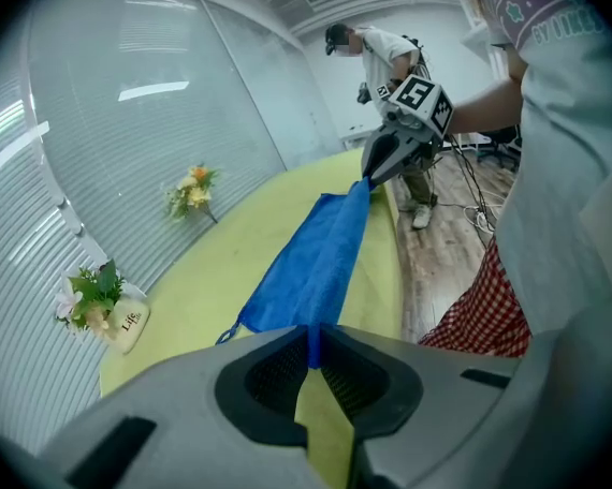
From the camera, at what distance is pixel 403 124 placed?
0.691 feet

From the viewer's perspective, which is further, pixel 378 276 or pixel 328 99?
pixel 328 99

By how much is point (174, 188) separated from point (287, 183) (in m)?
0.415

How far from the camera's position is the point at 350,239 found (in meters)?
0.156

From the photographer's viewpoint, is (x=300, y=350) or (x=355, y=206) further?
(x=355, y=206)

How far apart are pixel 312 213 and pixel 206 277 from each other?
0.815ft

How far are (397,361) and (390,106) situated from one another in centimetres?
33.2

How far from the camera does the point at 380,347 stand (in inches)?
2.69

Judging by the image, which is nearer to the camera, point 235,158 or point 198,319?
point 198,319

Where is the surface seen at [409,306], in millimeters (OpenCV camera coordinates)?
(605, 362, 820)

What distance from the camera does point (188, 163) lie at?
50.9 cm

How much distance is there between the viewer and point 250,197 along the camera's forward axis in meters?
0.703

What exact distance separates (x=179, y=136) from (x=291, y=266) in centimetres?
69.2

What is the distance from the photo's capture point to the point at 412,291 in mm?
876

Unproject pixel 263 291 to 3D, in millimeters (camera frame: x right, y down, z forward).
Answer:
(-55, 60, 201)

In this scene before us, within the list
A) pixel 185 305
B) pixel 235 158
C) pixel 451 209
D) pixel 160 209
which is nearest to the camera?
pixel 185 305

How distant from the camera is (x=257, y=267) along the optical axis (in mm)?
253

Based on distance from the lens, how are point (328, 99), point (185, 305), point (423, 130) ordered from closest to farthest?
point (423, 130), point (185, 305), point (328, 99)

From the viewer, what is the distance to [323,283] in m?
0.133

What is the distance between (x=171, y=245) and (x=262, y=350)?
588 mm

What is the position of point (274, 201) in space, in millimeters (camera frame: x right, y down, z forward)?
(-101, -139, 502)

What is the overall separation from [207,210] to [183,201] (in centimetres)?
12.7

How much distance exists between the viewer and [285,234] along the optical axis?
30.3 centimetres
